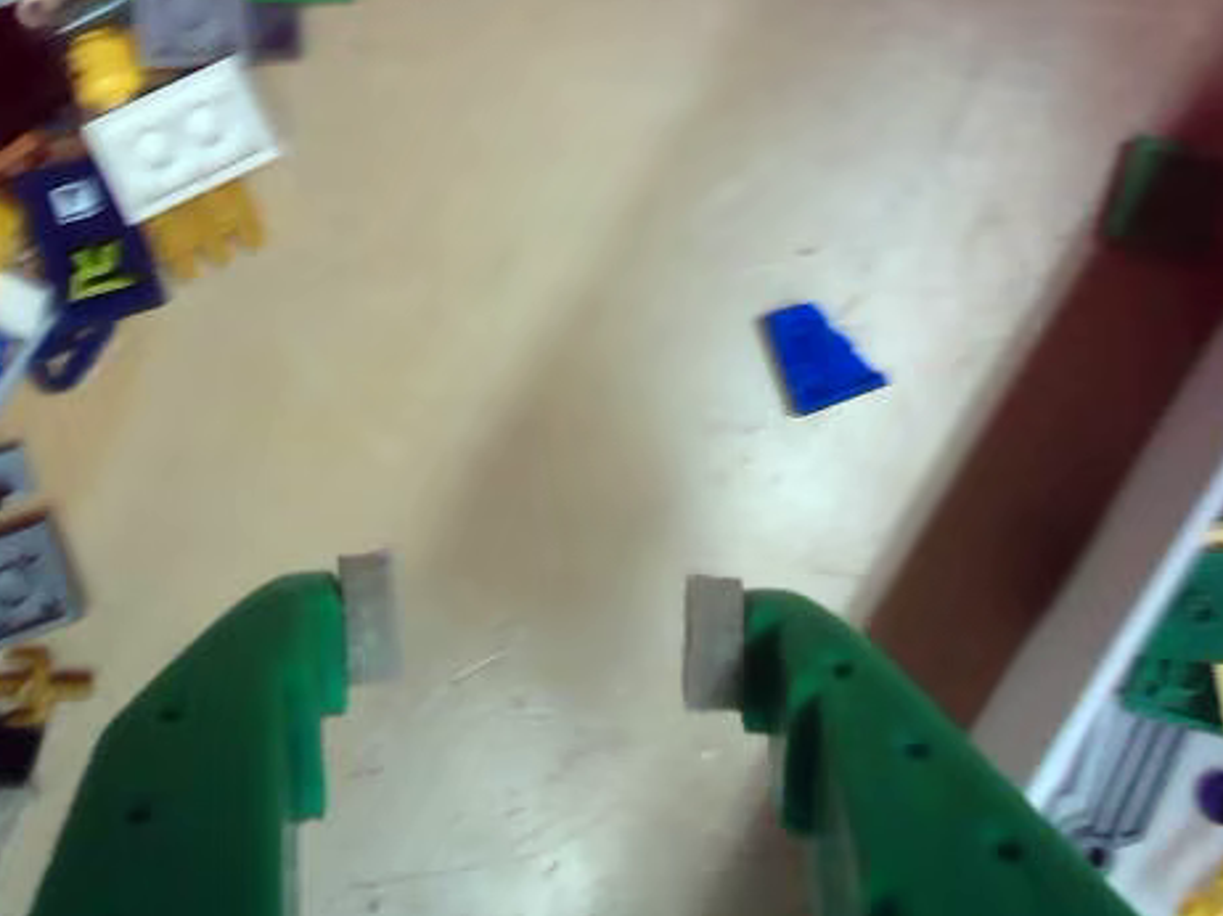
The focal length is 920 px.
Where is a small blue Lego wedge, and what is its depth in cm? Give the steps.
Pixel: (824, 358)
Edges: (806, 304), (839, 404)
Apparent size = sqrt((839 - 806)^2 + (404 - 304)^2) = 105 px
True size ≈ 2.5 cm
Depth = focal length * true size / apparent size = 920 * 2.5 / 105 = 21.9 cm
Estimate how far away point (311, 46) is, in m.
0.220
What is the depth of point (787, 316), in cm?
21.5
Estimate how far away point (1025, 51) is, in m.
0.213
